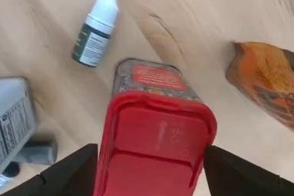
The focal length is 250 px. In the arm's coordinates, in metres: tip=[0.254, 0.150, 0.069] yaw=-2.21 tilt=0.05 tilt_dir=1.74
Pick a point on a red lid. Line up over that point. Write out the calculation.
Red lid: pixel (154, 156)
Going straight down, the gripper lands at: (156, 150)
Offset right in the image ≈ -0.001 m
Offset up in the image ≈ -0.003 m
Image right, in the arm's axes = (cos(yaw), sin(yaw)) = (cos(-2.21), sin(-2.21)) = (-0.597, -0.803)
Image up, in the arm's axes = (-sin(yaw), cos(yaw)) = (0.803, -0.597)
Move = offset right × image right + offset up × image up = -0.001 × (-0.597, -0.803) + (-0.003) × (0.803, -0.597) = (-0.002, 0.003) m
Target = tip + move = (0.254, 0.150) + (-0.002, 0.003) = (0.252, 0.153) m
Length of the move = √((-0.002)² + 0.003²) = 0.004 m
Already lined up (within 0.02 m)? 0.004 < 0.02, so yes
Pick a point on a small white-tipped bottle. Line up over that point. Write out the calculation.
Small white-tipped bottle: pixel (96, 32)
Going straight down, the gripper lands at: (156, 150)
Offset right in the image ≈ -0.036 m
Offset up in the image ≈ 0.044 m
Image right, in the arm's axes = (cos(yaw), sin(yaw)) = (cos(-2.21), sin(-2.21)) = (-0.597, -0.803)
Image up, in the arm's axes = (-sin(yaw), cos(yaw)) = (0.803, -0.597)
Move = offset right × image right + offset up × image up = -0.036 × (-0.597, -0.803) + 0.044 × (0.803, -0.597) = (0.057, 0.003) m
Target = tip + move = (0.254, 0.150) + (0.057, 0.003) = (0.311, 0.153) m
Length of the move = √(0.057² + 0.003²) = 0.057 m
Already lined up (within 0.02 m)? 0.057 ≥ 0.02, so no
